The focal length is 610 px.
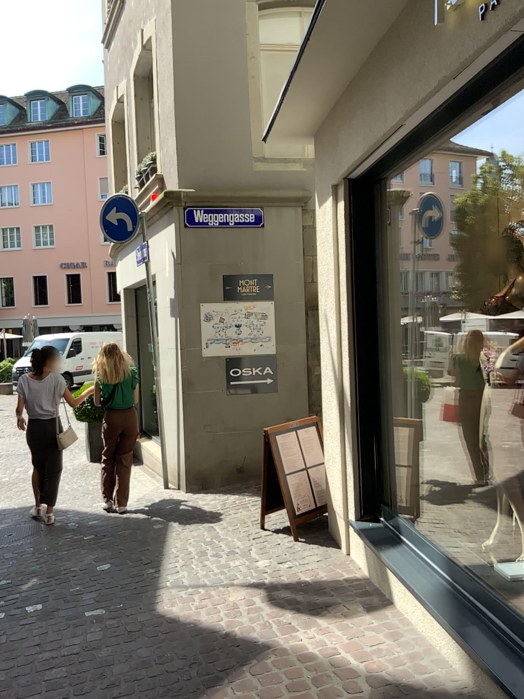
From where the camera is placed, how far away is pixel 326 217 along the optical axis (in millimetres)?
4221

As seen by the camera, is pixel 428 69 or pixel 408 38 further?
pixel 408 38

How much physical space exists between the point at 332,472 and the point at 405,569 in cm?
112

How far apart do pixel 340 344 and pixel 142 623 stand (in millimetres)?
2063

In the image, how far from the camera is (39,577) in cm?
411

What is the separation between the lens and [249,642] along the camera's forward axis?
2.94 meters

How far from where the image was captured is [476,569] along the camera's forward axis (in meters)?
2.84

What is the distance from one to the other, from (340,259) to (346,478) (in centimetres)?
146

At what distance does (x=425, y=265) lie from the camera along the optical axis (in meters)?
3.91

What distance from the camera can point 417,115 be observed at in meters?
2.72

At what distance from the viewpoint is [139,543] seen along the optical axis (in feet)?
15.2

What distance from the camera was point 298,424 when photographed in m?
4.85

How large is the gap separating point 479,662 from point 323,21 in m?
2.86

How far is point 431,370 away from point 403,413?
332 mm

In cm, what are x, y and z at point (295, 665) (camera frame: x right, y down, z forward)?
(15, 141, 270)

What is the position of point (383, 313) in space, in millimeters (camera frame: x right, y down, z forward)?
(793, -234, 3960)

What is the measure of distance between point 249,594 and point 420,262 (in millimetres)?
2298

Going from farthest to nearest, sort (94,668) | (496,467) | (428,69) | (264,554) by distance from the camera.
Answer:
1. (264,554)
2. (496,467)
3. (94,668)
4. (428,69)

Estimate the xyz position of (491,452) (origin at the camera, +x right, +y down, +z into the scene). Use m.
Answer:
(1.26, 0.57, 3.32)

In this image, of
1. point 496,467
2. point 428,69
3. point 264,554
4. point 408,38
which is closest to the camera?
point 428,69

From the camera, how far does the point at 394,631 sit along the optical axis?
2.92 meters

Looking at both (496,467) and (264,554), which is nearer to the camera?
(496,467)

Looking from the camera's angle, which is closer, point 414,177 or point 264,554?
point 414,177
